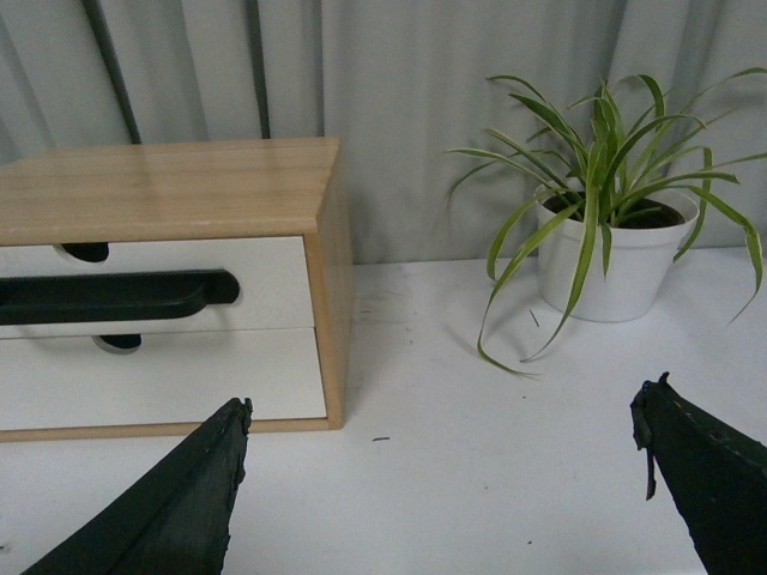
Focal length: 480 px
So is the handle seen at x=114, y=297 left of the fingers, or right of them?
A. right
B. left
B. left
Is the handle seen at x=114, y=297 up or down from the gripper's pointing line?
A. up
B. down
B. down
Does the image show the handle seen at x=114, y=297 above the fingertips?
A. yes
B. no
A. yes
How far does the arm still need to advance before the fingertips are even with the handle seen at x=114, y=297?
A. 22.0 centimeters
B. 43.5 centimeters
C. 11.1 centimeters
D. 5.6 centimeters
A. 22.0 centimeters
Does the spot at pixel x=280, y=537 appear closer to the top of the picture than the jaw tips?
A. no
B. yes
A. no
